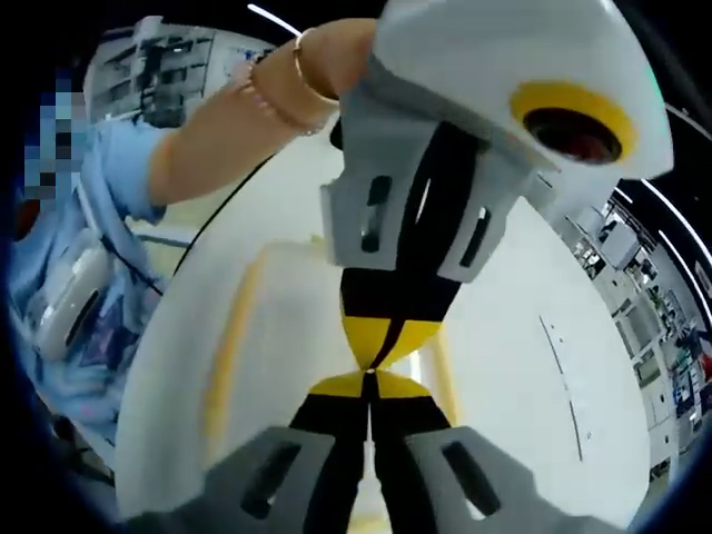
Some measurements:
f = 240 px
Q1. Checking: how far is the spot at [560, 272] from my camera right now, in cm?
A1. The depth is 54.8 centimetres.

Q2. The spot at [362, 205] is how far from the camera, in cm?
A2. About 7.7 centimetres.

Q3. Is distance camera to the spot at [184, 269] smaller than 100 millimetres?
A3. No.

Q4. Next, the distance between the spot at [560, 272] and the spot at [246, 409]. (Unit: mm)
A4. Roughly 808 millimetres in a straight line.

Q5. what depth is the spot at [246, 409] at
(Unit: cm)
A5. About 14.9 centimetres from the camera.

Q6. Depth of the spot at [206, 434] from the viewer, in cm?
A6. It's about 11.9 centimetres away.

